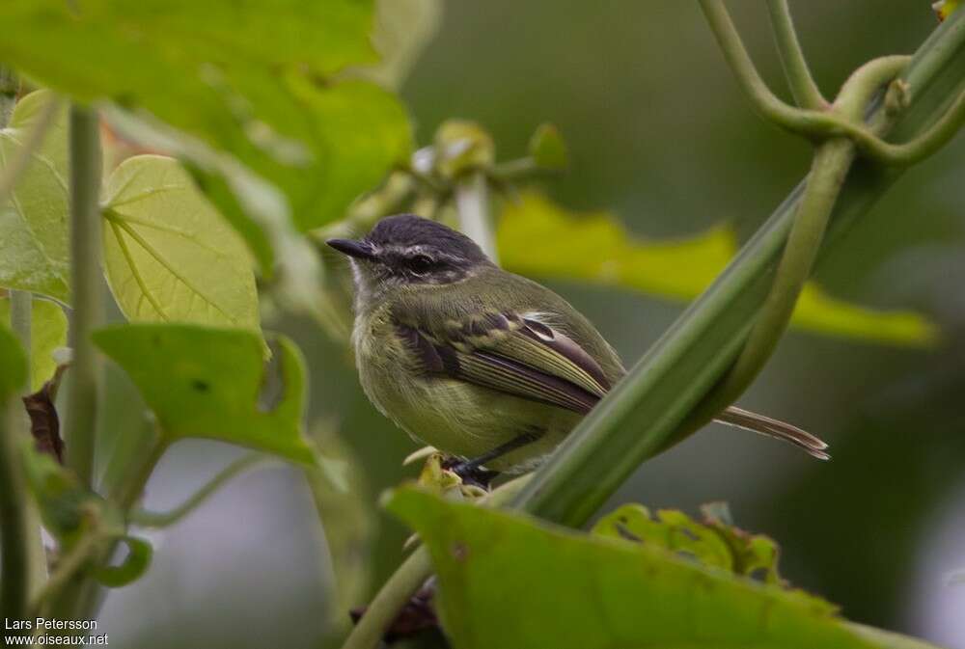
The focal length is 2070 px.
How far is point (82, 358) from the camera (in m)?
0.242
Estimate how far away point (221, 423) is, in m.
0.252
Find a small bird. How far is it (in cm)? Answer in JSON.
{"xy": [482, 349], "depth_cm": 45.2}
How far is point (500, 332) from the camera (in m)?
0.455
